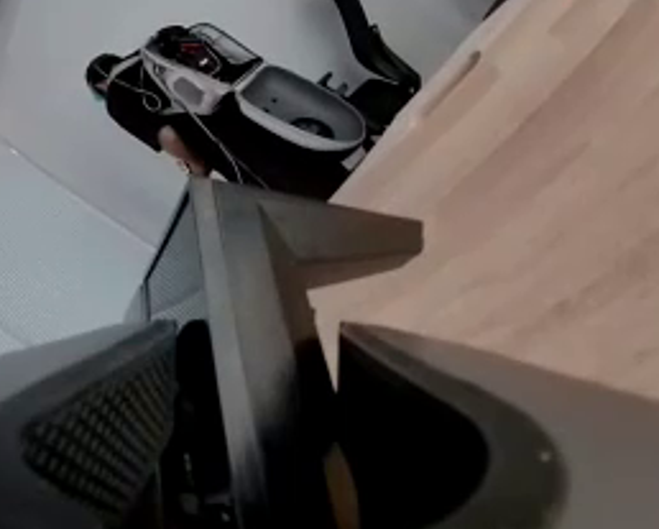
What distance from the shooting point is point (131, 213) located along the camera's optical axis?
8.012 ft

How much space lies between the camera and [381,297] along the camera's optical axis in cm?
35.4

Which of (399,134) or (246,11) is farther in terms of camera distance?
(246,11)

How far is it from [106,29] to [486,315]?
2367mm

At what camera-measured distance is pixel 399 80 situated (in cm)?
152.2

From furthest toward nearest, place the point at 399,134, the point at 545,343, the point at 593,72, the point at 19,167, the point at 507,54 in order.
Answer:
the point at 19,167, the point at 399,134, the point at 507,54, the point at 593,72, the point at 545,343

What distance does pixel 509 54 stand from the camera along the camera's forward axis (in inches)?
13.27

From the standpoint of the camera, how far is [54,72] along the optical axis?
1.836 m

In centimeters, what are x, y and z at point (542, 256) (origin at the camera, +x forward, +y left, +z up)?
(22.6, -12.5, -0.1)

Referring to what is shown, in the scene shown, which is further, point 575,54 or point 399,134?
point 399,134

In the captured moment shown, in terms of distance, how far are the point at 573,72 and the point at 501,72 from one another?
0.323 feet

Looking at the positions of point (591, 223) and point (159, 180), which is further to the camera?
point (159, 180)

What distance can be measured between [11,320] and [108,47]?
65.12 inches

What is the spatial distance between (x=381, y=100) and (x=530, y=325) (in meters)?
1.595

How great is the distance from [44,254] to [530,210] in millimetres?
2486

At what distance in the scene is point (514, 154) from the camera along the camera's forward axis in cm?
28.2

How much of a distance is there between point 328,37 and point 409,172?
5.489 feet

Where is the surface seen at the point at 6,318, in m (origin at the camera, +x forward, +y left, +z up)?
(1.683, 1.652, -0.402)

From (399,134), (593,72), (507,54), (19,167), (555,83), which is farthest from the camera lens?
(19,167)

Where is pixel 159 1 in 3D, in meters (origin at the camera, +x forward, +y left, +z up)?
(1.579, 0.881, 1.360)

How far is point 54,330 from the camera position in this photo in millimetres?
1858

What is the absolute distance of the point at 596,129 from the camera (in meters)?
0.220

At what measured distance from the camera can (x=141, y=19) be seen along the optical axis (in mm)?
1638
